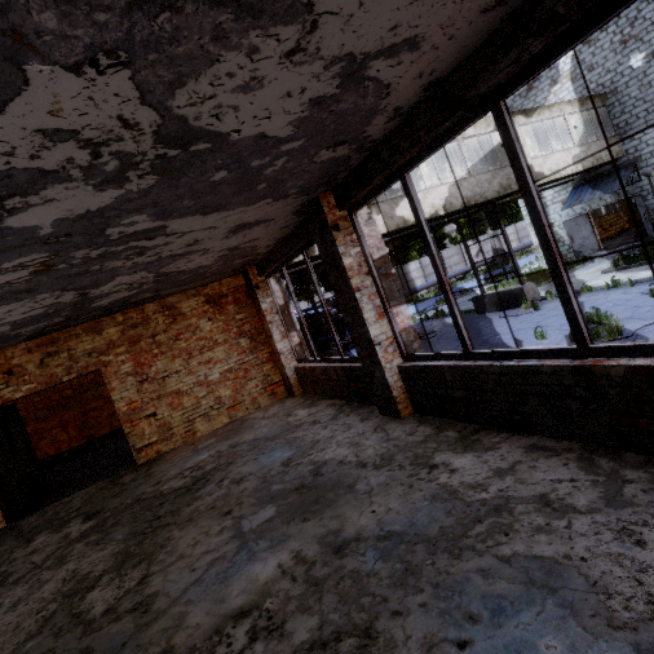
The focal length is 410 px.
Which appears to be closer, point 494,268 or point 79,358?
point 79,358

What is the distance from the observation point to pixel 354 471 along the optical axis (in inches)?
180

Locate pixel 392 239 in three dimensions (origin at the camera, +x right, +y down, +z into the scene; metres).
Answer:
(2.69, -3.62, 16.97)

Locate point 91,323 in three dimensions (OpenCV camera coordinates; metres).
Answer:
(-5.02, -0.08, 8.73)

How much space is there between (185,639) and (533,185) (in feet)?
13.6

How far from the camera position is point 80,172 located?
2660 mm

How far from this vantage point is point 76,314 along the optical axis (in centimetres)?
742

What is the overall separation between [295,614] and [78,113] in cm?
324

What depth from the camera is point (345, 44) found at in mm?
2351

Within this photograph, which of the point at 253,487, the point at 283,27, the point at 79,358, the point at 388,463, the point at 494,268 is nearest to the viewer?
the point at 283,27

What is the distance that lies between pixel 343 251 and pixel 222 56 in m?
3.51

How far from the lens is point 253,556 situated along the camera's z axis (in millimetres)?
3646

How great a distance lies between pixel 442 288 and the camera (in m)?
4.44

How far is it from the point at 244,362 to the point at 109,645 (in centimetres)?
693

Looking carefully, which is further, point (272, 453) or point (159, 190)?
point (272, 453)

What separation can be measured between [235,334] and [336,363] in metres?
3.33

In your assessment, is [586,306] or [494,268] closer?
[586,306]

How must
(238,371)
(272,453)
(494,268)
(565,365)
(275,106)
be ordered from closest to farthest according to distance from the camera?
(275,106) → (565,365) → (272,453) → (238,371) → (494,268)

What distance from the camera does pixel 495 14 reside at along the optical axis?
2640mm

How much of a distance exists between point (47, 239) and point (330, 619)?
368 centimetres

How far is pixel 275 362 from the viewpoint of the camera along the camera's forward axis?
33.5 ft

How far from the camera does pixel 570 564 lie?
2.37 meters

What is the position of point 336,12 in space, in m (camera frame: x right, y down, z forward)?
(0.05, -1.61, 2.05)
